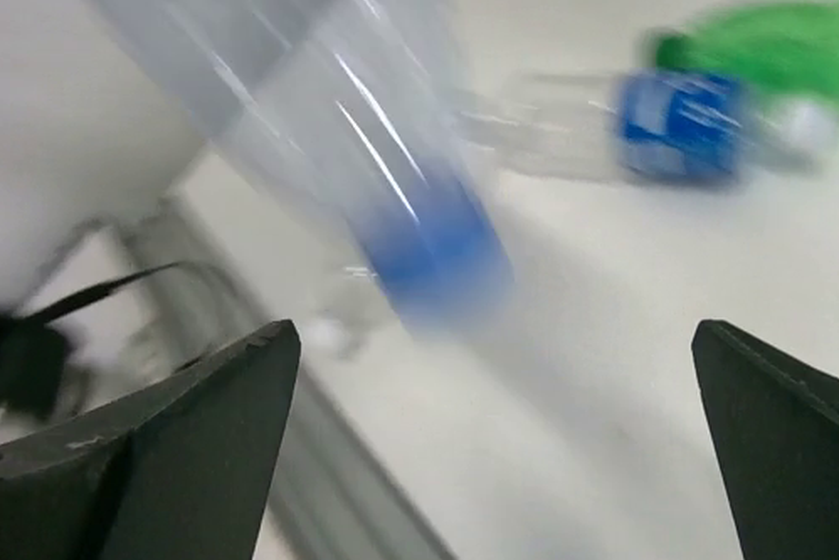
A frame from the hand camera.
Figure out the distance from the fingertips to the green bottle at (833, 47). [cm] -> Approx. 32.3 centimetres.
